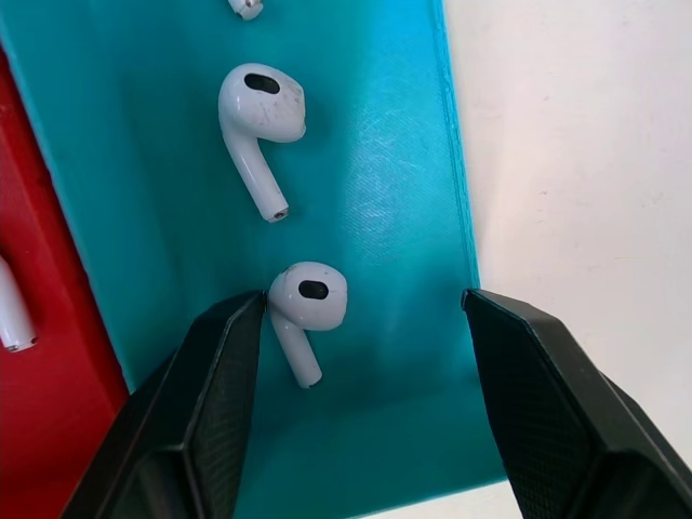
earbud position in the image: 308,297
